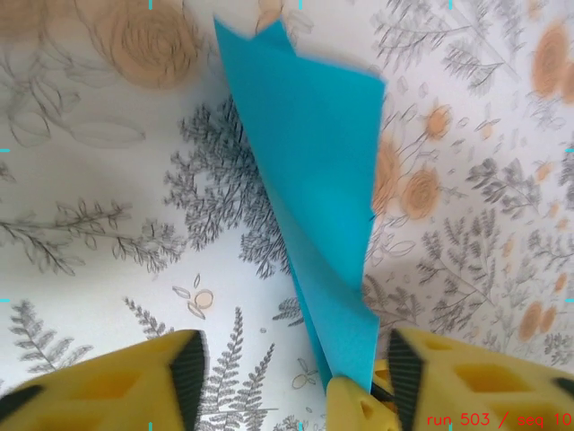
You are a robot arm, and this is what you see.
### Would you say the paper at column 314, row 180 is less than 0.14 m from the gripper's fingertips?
yes

